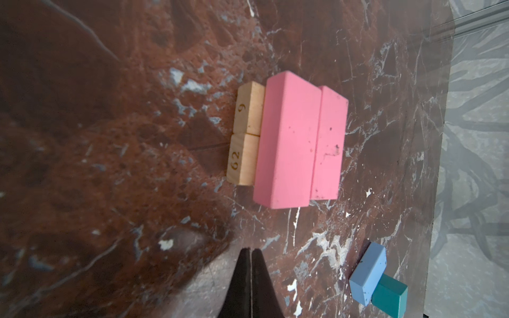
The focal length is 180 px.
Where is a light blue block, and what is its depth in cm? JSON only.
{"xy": [366, 275], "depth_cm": 19.2}
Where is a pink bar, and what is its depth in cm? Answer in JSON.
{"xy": [283, 177], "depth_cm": 8.5}
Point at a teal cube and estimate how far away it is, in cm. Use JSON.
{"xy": [391, 290], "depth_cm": 22.1}
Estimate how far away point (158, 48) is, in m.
0.08
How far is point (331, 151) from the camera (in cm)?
10.7
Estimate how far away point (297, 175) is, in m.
0.09
